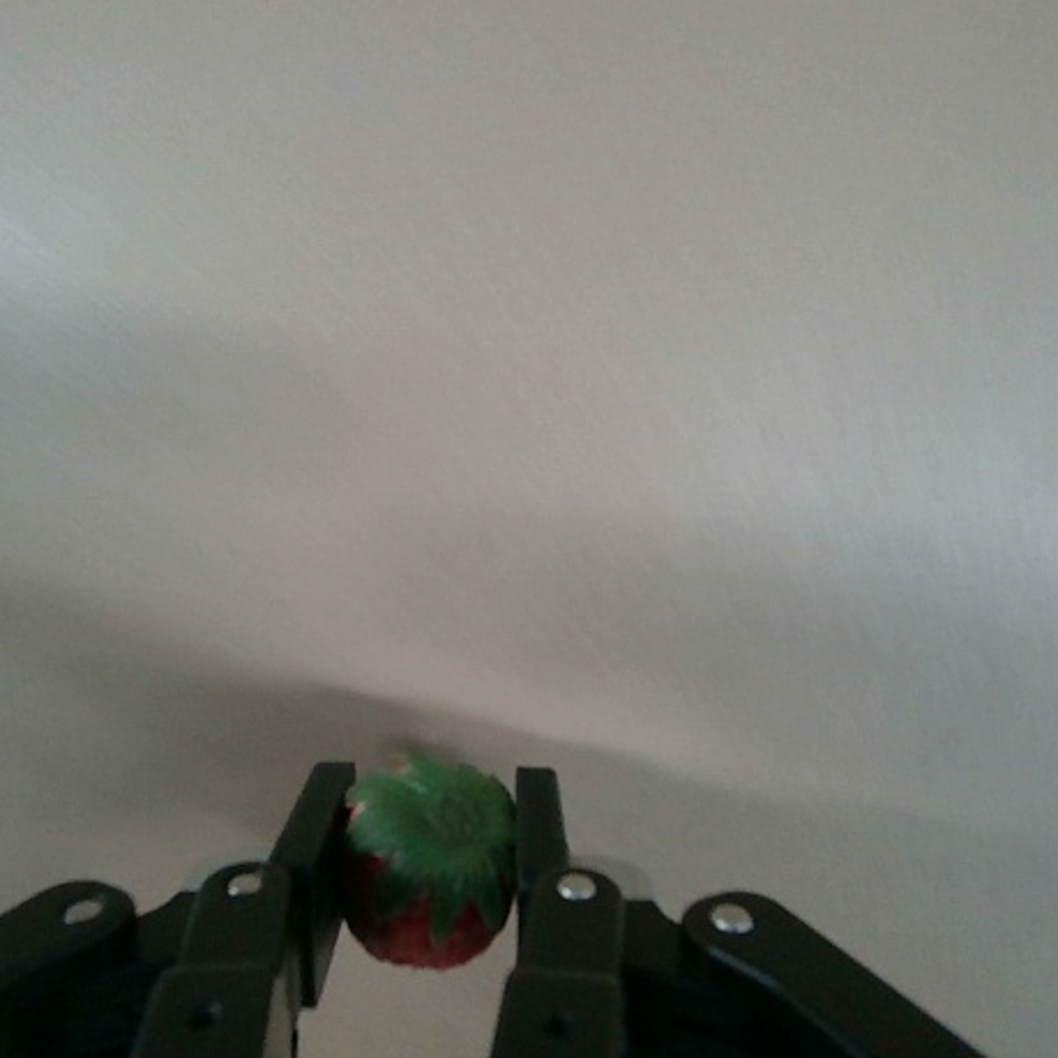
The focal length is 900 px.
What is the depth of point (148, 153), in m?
0.169
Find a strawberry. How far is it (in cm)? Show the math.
Position in the image: (429, 860)
Edge pixels: (426, 969), (435, 757)
Apparent size = sqrt((435 - 426)**2 + (969 - 757)**2) = 212 px
Physical size ~ 3.2 cm
Depth = focal length * physical size / apparent size = 900 * 3.2 / 212 = 13.6 cm
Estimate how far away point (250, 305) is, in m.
0.172
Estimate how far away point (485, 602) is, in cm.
18.0
